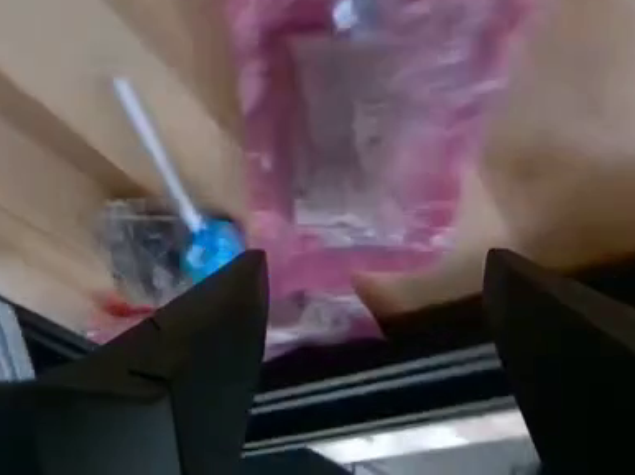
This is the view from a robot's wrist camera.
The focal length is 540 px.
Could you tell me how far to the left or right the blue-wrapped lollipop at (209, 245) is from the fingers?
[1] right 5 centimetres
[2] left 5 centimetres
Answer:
2
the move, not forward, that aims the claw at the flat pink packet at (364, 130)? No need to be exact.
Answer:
left 0 centimetres, up 2 centimetres
